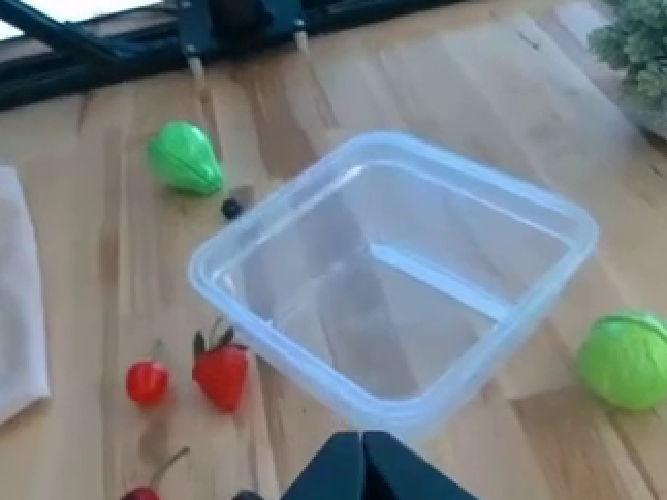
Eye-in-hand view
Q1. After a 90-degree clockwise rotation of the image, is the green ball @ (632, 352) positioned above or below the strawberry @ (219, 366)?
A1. below

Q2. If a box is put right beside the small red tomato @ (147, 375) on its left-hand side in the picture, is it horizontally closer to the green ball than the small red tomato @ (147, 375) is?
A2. no

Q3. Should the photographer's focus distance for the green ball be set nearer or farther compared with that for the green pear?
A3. nearer

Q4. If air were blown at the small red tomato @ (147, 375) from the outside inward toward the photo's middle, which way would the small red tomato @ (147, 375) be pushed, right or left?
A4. right

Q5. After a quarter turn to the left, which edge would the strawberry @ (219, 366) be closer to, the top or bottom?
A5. bottom

